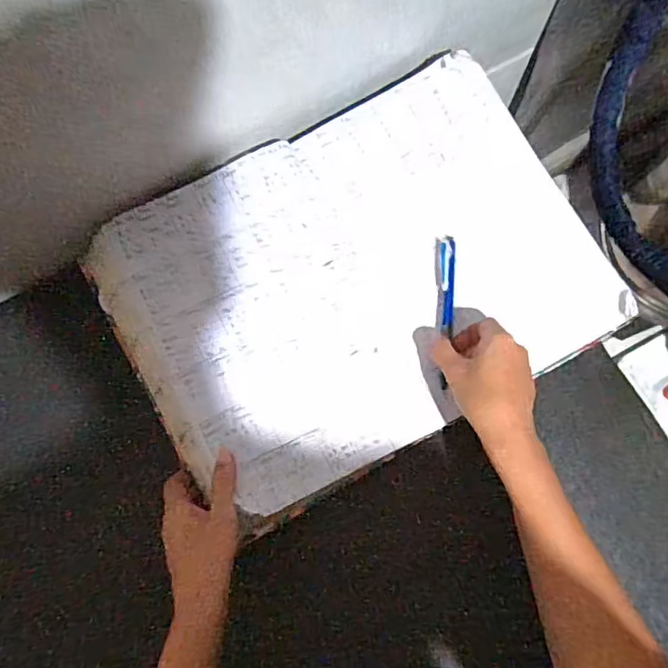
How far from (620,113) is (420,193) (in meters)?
0.35

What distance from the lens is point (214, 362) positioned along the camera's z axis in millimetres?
481

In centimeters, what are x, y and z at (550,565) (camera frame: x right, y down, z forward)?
(15.0, 16.0, 37.3)

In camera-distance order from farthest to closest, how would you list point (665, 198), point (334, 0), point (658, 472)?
1. point (665, 198)
2. point (658, 472)
3. point (334, 0)

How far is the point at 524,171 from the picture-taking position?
50.8cm

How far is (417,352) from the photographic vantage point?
1.608 ft

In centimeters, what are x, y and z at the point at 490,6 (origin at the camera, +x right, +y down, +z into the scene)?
(15.5, -32.5, 53.6)

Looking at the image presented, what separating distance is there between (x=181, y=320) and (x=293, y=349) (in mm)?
105

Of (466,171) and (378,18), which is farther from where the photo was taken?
(466,171)

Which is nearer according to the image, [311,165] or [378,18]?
[378,18]

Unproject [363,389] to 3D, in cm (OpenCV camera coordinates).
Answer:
(2.7, 5.0, 48.4)

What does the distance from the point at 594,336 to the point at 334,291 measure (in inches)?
9.35

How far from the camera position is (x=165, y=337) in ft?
1.59

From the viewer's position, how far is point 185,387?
479 mm

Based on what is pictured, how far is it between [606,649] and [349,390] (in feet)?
0.86

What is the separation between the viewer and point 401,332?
1.618ft

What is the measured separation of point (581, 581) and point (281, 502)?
0.772 feet

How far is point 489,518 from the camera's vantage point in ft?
1.72

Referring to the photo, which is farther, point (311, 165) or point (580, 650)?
point (311, 165)

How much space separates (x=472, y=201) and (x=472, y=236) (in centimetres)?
3.5

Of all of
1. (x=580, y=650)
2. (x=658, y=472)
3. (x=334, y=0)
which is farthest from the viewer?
(x=658, y=472)

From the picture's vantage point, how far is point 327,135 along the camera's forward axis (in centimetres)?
52.1

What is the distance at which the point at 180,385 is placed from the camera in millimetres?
479
